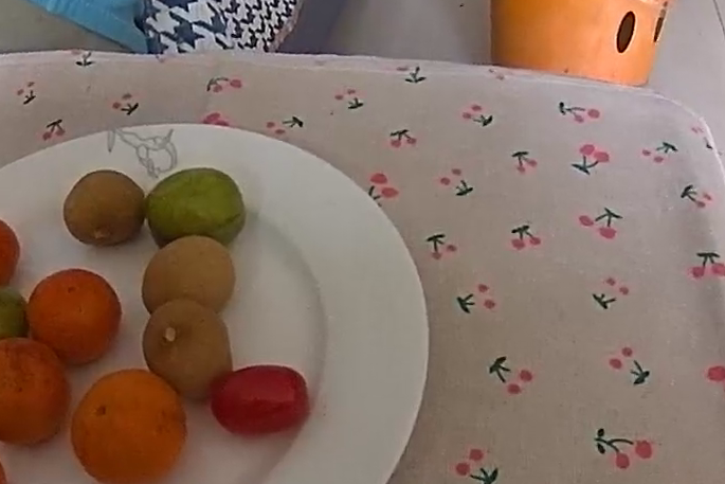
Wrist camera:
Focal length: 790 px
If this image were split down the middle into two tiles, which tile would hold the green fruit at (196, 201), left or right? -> left
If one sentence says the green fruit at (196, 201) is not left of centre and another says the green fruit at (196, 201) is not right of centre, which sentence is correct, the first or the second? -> the second
